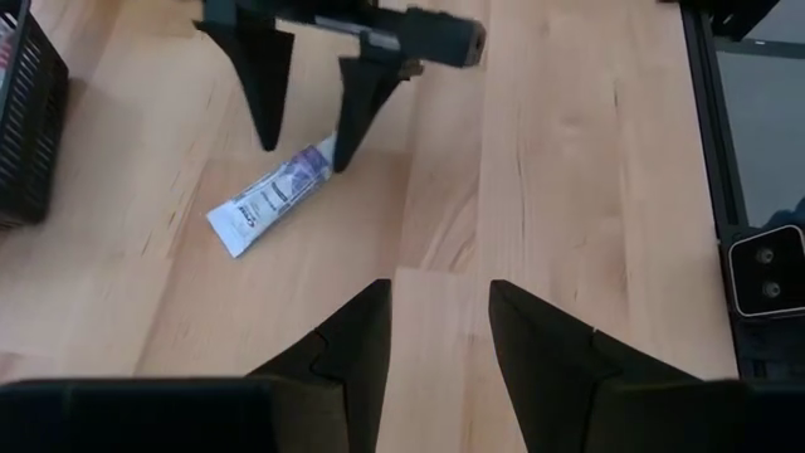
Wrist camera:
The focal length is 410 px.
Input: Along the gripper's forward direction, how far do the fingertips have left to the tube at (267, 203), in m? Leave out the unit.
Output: 0.142
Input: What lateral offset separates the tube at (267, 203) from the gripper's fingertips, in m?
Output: left 0.095
